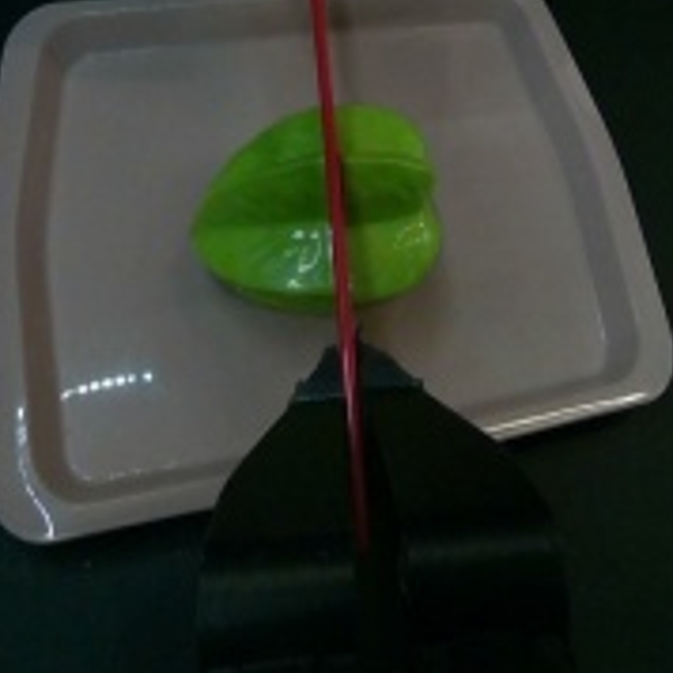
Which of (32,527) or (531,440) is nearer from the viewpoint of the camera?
(32,527)

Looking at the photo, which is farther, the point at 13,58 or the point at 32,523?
the point at 13,58

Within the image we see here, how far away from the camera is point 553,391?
0.604 feet

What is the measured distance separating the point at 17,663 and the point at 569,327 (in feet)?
0.564

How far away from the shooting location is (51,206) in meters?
0.182

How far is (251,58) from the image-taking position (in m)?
0.210

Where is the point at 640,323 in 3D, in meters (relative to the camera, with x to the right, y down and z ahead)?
(0.097, -0.003, 0.188)

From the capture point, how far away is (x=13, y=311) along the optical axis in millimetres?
162

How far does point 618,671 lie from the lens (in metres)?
0.164

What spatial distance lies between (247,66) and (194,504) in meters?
0.118

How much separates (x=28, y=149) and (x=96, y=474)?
80mm

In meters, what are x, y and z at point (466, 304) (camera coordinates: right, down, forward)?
(0.042, -0.008, 0.190)

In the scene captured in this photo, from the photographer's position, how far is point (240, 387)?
17.3 centimetres

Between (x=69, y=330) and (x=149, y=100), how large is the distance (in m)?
0.067

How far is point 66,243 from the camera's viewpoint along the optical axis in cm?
18.0

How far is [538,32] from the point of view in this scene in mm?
223

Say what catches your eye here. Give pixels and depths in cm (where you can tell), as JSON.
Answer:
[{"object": "pink cutting board", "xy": [77, 255], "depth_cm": 17.9}, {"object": "yellow-green starfruit", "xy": [281, 213]}]

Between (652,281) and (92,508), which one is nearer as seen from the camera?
(92,508)
